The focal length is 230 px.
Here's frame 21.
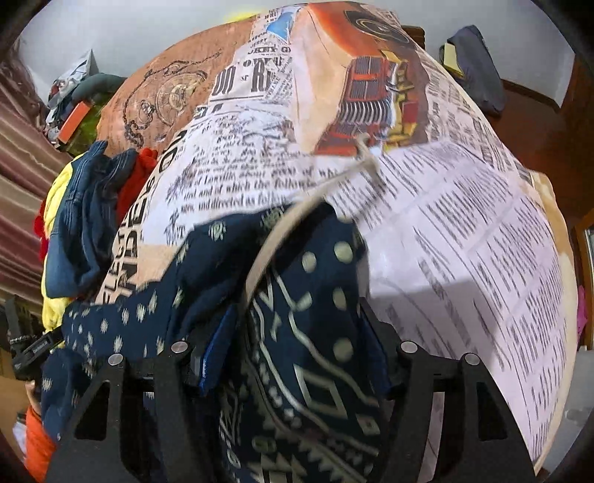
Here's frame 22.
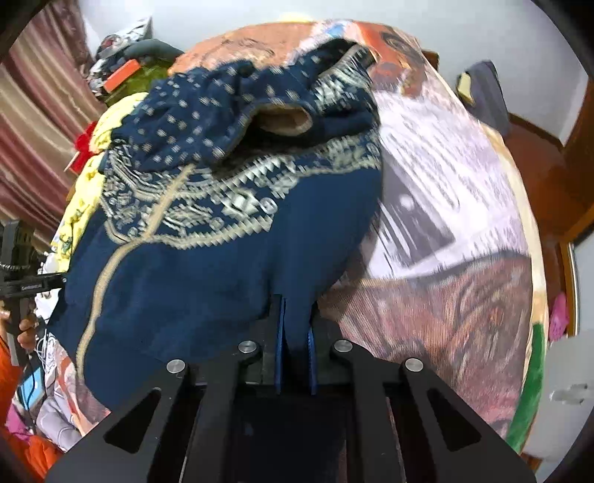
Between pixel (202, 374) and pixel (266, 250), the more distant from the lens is pixel (266, 250).
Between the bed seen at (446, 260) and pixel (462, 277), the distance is 0.7 inches.
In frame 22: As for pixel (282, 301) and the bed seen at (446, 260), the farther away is the bed seen at (446, 260).
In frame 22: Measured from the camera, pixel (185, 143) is 9.3 inches away.
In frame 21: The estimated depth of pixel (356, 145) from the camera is 6.4 inches.
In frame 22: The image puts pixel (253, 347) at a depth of 3.0 inches.
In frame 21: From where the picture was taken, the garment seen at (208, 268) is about 3.6 inches away.
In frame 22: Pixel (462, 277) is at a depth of 4.9 inches.
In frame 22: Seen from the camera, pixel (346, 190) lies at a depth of 6.1 inches.
